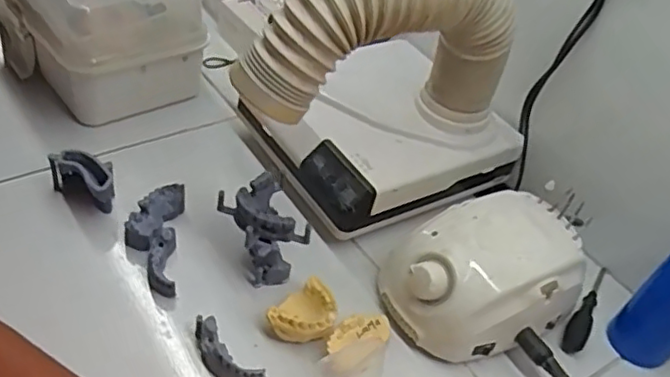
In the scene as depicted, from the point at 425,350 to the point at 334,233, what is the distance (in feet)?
0.406

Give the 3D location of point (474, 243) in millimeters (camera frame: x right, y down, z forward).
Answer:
(104, 42, 490)

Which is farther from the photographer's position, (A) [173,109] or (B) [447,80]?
(A) [173,109]

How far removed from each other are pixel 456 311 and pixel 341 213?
12.2 centimetres

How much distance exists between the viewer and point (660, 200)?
0.606 meters

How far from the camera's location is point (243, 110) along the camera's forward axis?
0.630 meters

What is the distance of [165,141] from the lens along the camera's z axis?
0.623 meters

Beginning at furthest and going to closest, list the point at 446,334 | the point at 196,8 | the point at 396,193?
1. the point at 196,8
2. the point at 396,193
3. the point at 446,334

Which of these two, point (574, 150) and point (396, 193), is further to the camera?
point (574, 150)

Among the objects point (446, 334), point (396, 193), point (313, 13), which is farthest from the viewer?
point (396, 193)

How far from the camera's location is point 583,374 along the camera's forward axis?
51.1 cm

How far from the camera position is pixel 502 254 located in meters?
0.486

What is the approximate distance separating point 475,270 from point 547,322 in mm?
83

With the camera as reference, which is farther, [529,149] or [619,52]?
[529,149]

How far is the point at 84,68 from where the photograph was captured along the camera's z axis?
0.541m

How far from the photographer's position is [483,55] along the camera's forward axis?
1.709 feet

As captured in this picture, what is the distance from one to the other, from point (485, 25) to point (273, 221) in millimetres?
217

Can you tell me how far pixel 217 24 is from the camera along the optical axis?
0.765 meters

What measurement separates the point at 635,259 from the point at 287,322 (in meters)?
0.359

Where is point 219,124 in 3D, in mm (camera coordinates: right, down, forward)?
(-122, -67, 648)

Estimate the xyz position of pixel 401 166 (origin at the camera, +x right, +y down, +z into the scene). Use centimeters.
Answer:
(5.6, -1.9, 55.4)

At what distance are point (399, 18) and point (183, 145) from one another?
28.8cm

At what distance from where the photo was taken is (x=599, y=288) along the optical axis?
0.580 m
